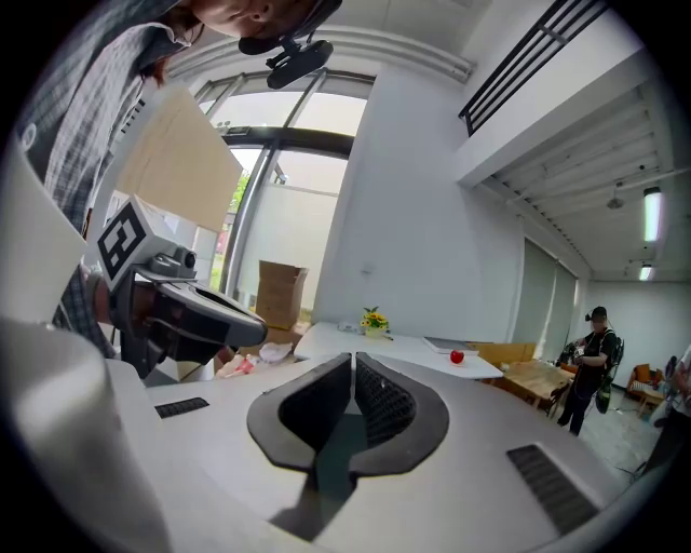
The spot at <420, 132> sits 1.41 metres from the camera.
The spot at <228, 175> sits 1.06 metres from the camera.
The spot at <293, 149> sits 1.61 metres from the camera.
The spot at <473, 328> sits 1.48 metres from the camera.
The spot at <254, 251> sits 1.55 metres from the camera.
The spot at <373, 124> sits 1.36 metres from the camera.
